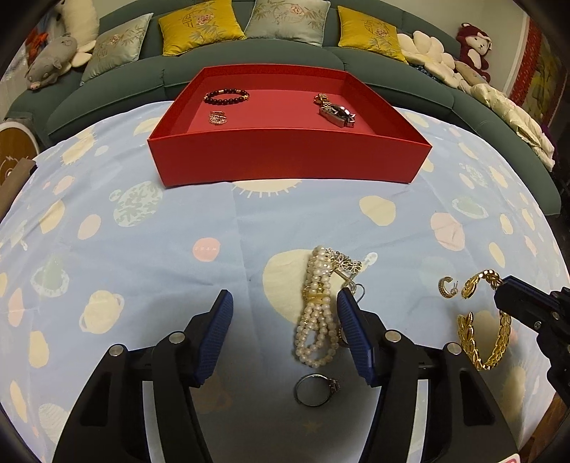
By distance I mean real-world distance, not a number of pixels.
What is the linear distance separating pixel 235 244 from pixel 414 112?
0.448 metres

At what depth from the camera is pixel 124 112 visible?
59.6 cm

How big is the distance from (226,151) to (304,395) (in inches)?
6.54

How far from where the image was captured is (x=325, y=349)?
0.112 meters

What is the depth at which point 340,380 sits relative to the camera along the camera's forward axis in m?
0.102

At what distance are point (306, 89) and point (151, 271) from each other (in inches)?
13.96

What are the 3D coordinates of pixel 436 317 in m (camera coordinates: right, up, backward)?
(0.107, -0.056, -0.124)

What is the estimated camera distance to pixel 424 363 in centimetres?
6.2

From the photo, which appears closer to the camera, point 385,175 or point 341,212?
point 341,212

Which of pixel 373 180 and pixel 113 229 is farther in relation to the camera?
pixel 373 180

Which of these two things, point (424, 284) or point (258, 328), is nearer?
point (258, 328)

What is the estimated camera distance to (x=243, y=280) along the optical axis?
0.433 ft

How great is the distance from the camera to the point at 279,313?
0.123 m

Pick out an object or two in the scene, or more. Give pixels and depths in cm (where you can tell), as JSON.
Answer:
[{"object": "pearl bracelet", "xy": [317, 313]}, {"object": "red tray", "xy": [285, 160], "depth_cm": 16.4}]

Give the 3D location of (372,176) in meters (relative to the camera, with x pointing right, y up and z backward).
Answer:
(0.080, 0.058, -0.189)

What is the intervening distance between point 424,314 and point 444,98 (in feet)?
4.077

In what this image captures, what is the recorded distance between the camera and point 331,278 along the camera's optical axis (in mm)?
137

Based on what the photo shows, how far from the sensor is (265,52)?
619 millimetres
